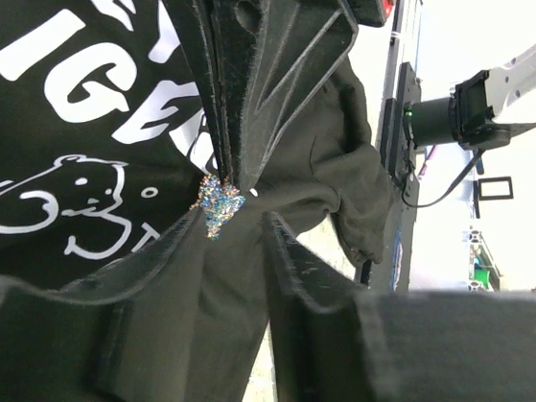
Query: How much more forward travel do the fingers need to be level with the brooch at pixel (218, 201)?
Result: About 10 mm, forward only.
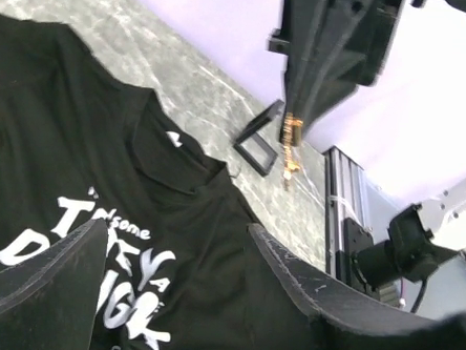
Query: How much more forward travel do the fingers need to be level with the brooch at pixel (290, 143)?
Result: About 83 mm, forward only.
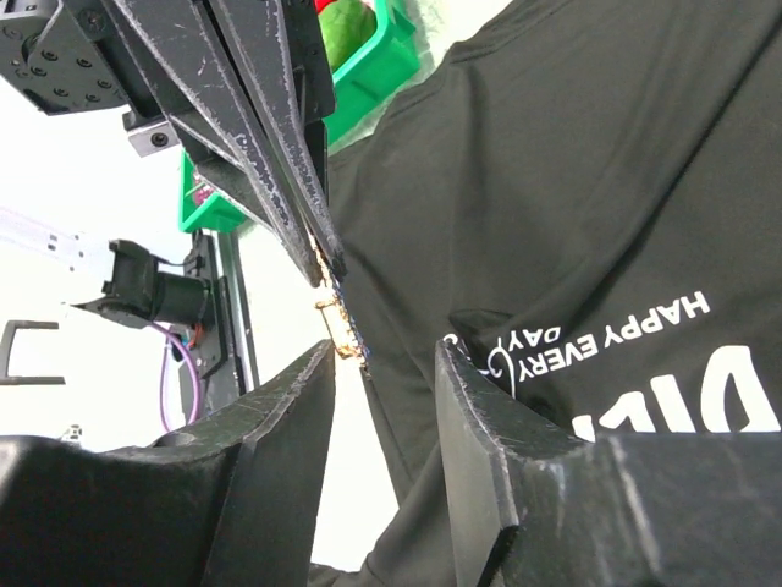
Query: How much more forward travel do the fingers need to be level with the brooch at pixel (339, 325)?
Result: About 7 mm, forward only.
